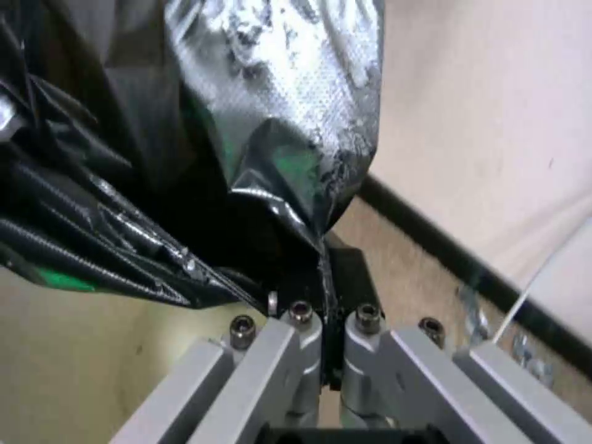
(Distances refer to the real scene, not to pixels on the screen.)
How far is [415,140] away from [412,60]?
0.11 meters

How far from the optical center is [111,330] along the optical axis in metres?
0.45

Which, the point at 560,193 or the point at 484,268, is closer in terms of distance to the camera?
the point at 560,193

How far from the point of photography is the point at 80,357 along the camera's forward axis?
17.18 inches

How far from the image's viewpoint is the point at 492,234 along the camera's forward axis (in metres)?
0.55

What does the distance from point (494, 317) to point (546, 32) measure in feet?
1.36

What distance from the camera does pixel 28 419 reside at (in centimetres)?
40.3

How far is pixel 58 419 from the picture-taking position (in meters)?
0.41

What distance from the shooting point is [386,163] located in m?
0.60

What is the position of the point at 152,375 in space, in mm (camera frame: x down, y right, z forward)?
(159, -203, 416)

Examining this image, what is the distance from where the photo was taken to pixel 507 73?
0.40 m

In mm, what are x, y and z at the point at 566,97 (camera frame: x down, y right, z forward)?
(-121, 342, 378)

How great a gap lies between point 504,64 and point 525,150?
108 mm

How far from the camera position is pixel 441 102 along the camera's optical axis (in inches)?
18.51

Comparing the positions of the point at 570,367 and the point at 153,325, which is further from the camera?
the point at 570,367

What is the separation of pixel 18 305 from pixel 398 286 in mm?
637

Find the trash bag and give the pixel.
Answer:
(203,154)
